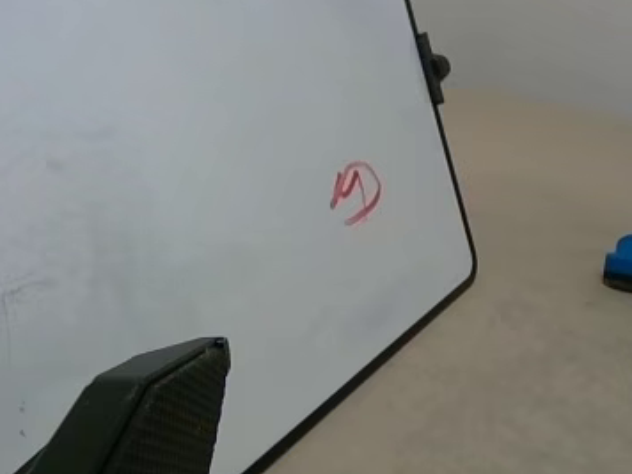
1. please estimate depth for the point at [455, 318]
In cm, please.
~31.6 centimeters
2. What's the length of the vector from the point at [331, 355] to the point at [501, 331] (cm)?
~9.2 centimeters
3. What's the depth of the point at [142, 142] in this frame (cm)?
~20.7 centimeters
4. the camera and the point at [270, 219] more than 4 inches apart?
yes
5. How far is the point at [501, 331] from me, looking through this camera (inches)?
~12.1 inches
